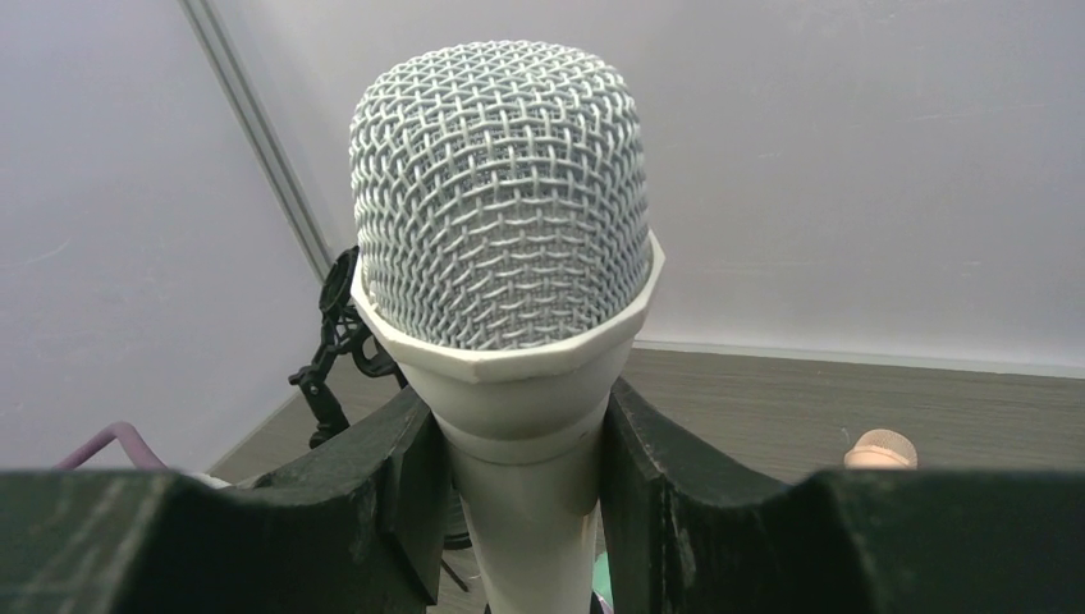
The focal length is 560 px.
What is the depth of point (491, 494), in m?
0.10
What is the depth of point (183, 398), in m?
0.74
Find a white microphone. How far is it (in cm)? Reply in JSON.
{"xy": [509, 259], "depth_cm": 7.3}
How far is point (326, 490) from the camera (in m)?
0.07
